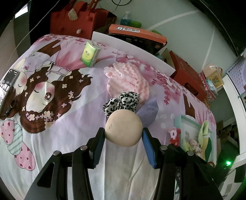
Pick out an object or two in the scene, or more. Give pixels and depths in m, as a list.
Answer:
- beige soft ball [124,128]: 0.104 m
- pink-and-white fluffy cloth [127,80]: 0.231 m
- purple packet [148,111]: 0.181 m
- black-and-white spotted scrunchie [123,102]: 0.163 m
- cartoon-print cloth [61,138]: 0.141 m
- green tissue pack [90,53]: 0.209 m

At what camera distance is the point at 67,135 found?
0.484ft

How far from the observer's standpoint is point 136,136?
0.107 meters

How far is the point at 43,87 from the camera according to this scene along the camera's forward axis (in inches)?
6.37

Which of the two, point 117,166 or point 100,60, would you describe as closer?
point 117,166

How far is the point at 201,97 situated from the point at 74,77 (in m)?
0.727

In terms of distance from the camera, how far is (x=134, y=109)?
0.180 m

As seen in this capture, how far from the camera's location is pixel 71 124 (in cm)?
15.9

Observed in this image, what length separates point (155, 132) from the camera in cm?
22.1

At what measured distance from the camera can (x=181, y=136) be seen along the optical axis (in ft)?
0.802

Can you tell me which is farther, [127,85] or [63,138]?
[127,85]

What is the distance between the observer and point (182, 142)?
8.18 inches

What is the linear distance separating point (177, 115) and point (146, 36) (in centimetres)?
31.5

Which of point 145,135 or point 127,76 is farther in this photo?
point 127,76

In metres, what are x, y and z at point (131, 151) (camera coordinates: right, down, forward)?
(0.018, 0.093, 0.178)

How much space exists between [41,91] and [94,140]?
0.613 feet

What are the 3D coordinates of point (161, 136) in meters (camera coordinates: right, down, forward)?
(0.100, 0.078, 0.222)

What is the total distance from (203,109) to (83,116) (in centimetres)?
58.4
